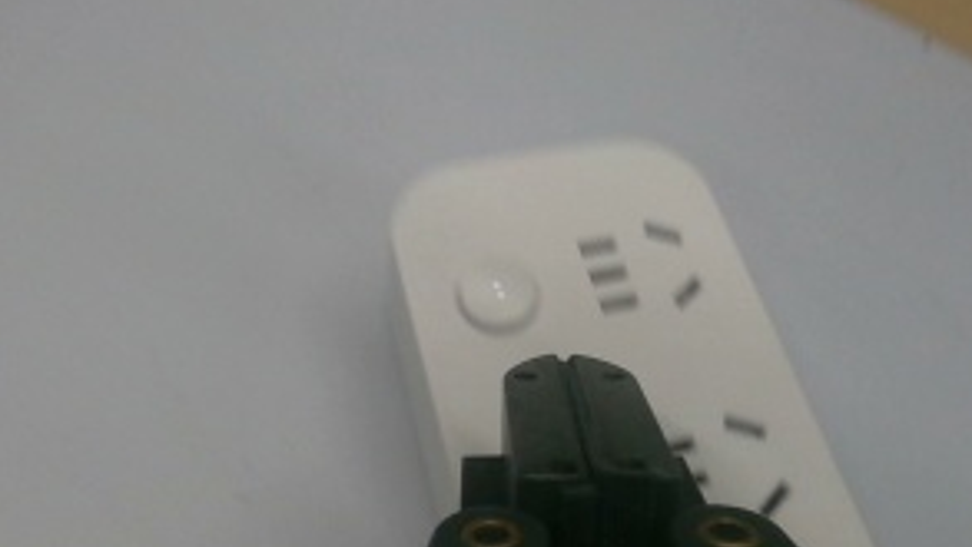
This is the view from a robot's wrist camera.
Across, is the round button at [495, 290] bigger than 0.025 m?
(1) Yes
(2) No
2
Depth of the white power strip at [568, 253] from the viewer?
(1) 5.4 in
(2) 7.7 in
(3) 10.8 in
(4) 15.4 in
1
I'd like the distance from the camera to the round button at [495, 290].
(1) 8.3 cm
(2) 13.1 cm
2
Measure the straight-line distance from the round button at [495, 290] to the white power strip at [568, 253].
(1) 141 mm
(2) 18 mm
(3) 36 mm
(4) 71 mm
2
